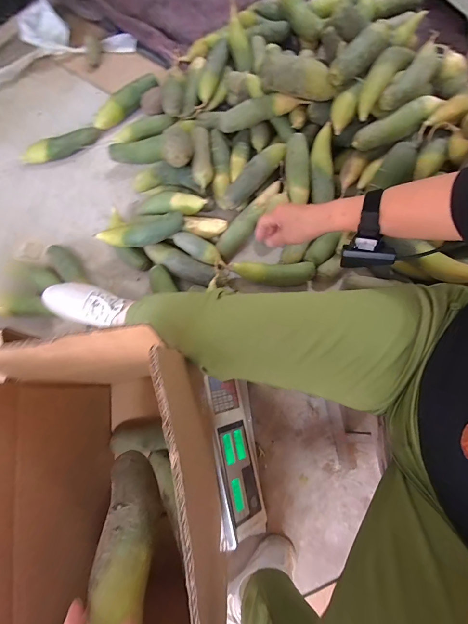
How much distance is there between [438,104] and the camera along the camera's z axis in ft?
2.101

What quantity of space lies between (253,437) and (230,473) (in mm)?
96

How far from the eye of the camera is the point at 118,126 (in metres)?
0.899

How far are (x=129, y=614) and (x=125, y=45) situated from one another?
57.23 inches

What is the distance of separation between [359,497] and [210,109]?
3.764ft

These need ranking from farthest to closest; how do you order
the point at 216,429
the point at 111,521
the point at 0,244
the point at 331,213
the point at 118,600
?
the point at 0,244 → the point at 216,429 → the point at 331,213 → the point at 111,521 → the point at 118,600

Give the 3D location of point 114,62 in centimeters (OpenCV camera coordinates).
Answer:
(-42.7, -89.5, 102.4)

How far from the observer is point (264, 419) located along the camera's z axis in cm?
66.3

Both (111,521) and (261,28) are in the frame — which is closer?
(111,521)

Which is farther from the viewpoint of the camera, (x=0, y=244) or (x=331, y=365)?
(x=0, y=244)

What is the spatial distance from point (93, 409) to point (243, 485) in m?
0.335

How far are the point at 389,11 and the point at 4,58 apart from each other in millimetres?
1342

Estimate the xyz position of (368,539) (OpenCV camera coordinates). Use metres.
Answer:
(0.159, 0.268, 0.337)

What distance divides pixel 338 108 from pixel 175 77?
490 millimetres

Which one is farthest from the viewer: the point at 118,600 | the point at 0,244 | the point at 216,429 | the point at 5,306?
the point at 0,244

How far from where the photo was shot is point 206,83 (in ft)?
2.721

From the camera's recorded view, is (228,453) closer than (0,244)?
Yes

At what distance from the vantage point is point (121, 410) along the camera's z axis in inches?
21.85

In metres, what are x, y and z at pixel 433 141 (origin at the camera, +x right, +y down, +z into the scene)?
(0.438, -0.374, 0.626)

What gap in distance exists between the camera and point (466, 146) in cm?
58.6

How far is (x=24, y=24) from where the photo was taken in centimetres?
95.0

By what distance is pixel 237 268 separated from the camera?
0.733 metres

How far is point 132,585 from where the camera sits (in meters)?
0.244
